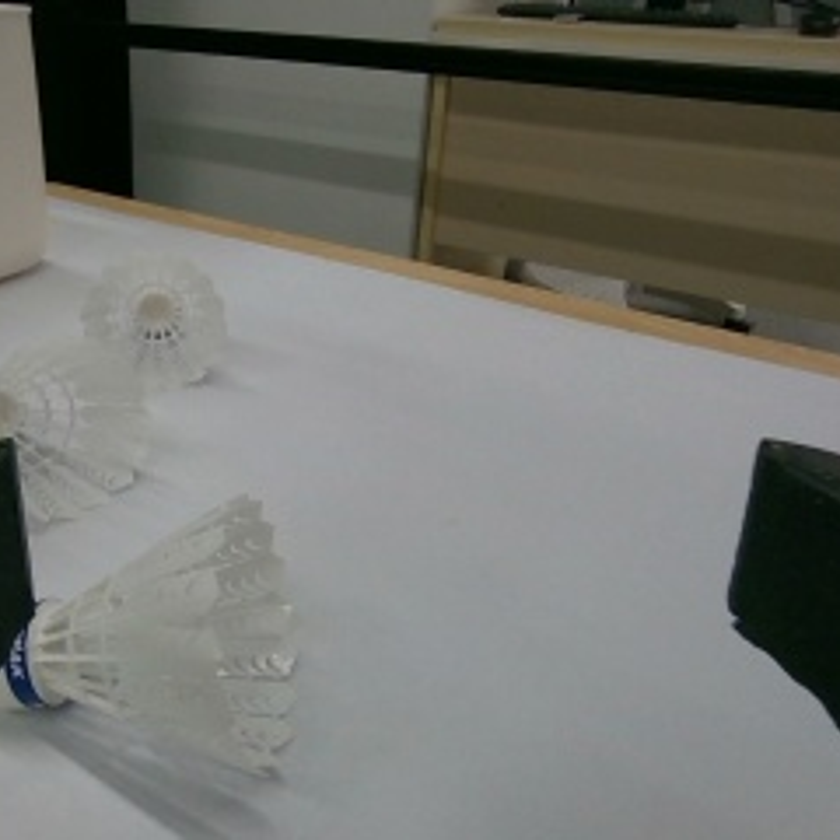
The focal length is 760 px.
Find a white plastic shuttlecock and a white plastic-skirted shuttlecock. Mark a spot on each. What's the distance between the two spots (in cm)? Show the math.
White plastic shuttlecock: at (155, 306), depth ≈ 33.8 cm
White plastic-skirted shuttlecock: at (61, 397), depth ≈ 28.0 cm
Gap in the image plane ≈ 4.8 cm
Depth gap = 33.8 − 28.0 = 5.8 cm
Straight-line distance = √(gap in the image plane² + depth gap²) = √(4.8² + 5.8²) = 7.5 cm
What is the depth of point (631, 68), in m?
1.030
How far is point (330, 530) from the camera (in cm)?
26.0
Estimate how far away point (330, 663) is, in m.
0.209
